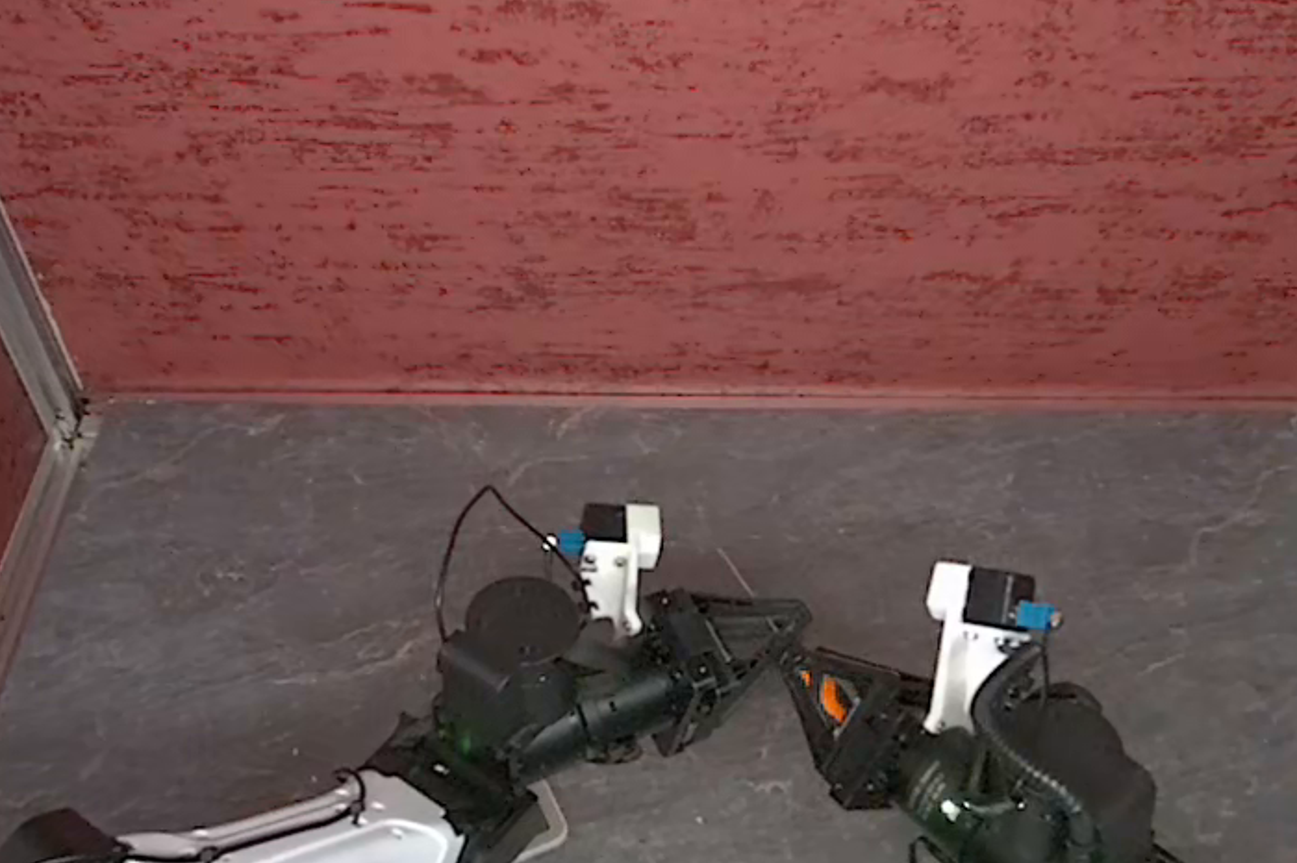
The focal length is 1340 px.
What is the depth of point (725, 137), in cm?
104.7
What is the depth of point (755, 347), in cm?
122.5
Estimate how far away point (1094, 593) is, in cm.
111.2
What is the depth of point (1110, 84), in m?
1.019
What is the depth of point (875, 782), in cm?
71.0
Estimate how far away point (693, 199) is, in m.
1.092
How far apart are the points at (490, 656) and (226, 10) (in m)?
0.584
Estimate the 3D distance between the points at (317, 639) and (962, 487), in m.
0.567
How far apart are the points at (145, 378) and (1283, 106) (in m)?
1.007
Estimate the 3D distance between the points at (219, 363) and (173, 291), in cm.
8.7
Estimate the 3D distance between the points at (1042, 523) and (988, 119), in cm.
34.3
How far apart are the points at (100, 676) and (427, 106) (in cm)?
51.2
